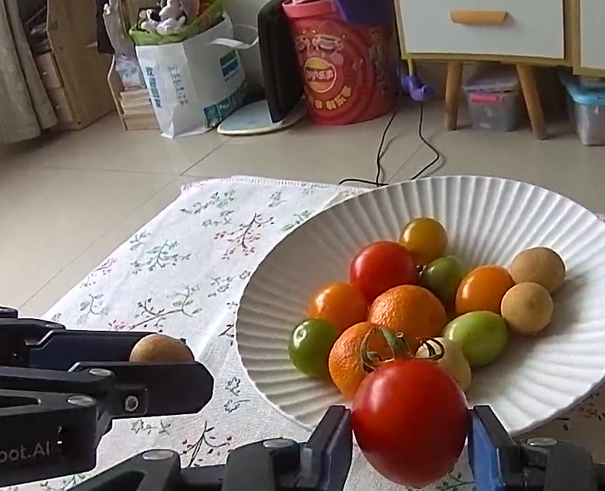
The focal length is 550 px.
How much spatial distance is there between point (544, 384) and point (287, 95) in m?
1.314

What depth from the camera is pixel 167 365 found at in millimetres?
178

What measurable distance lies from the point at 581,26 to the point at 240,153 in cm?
87.5

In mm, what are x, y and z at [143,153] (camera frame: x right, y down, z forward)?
(-494, -282, 1633)

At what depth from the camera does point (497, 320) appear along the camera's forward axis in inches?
9.69

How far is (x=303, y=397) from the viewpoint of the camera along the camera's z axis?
23.8 cm

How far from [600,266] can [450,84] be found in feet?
3.326

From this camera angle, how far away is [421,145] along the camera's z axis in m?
1.205

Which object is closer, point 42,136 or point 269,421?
point 269,421

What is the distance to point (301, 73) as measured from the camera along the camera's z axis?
141.1 cm

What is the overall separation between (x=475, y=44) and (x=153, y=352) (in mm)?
1061

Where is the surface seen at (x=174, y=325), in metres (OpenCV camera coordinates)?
(-0.087, 0.052, 0.362)

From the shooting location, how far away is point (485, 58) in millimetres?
1063

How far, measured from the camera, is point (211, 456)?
0.870ft

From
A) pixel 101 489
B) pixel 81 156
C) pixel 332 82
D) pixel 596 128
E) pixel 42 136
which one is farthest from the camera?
pixel 42 136

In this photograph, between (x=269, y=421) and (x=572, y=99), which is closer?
(x=269, y=421)

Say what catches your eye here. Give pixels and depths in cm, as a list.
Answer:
- white ribbed plate (568, 240): 27.9 cm
- red tomato (410, 421): 12.4 cm
- brown fruit (160, 348): 18.8 cm

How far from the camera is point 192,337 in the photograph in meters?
0.346
